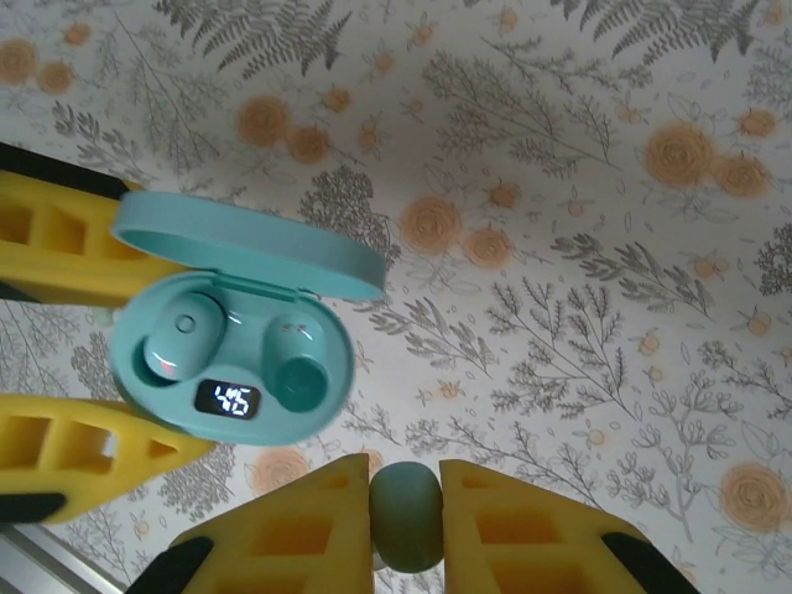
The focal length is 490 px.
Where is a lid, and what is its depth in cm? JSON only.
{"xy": [193, 232], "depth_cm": 8.9}
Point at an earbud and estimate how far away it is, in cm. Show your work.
Pixel: (182, 343)
Edge pixels: (164, 378), (205, 296)
Apparent size = sqrt((205 - 164)^2 + (378 - 296)^2) = 92 px
True size: about 2.1 cm
Depth = focal length * true size / apparent size = 490 * 2.1 / 92 = 11.2 cm
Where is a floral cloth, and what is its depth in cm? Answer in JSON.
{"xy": [562, 170], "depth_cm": 32.8}
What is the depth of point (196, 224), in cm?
9.0
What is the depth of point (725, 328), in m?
0.304
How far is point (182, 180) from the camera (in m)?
0.353
